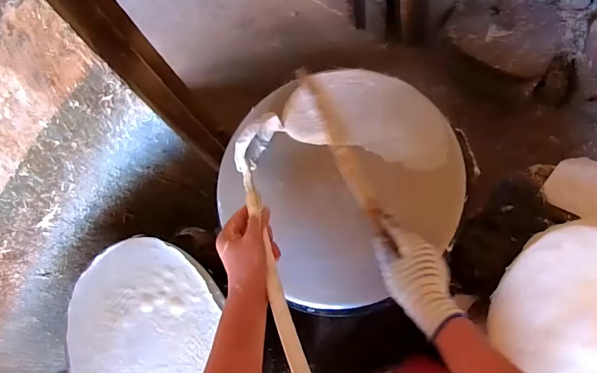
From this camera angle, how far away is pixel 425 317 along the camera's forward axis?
44.5 cm

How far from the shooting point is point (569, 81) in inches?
51.18

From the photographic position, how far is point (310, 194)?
609 millimetres

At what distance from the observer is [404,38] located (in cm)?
161.4

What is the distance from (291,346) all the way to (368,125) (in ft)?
1.156

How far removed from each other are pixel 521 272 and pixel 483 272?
0.274ft

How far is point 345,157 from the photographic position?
60.3 cm

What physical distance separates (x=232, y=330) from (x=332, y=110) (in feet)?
1.199

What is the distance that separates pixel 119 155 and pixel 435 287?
23.98 inches

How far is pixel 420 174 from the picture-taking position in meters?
0.604

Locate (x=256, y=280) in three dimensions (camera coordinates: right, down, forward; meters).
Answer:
(-0.049, 0.102, 0.463)

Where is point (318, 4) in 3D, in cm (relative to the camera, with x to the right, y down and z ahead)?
(5.0, -80.7, 177.1)

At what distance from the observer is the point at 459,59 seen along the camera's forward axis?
4.588ft

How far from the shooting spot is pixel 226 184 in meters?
0.675

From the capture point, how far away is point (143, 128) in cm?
76.3

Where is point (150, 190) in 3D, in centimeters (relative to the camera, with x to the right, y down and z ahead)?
(-33.7, 0.7, 91.0)

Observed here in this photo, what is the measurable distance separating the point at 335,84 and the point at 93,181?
483mm
